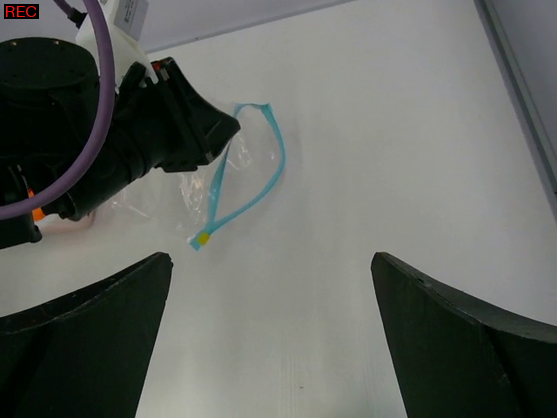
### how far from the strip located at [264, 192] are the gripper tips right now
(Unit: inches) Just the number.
15

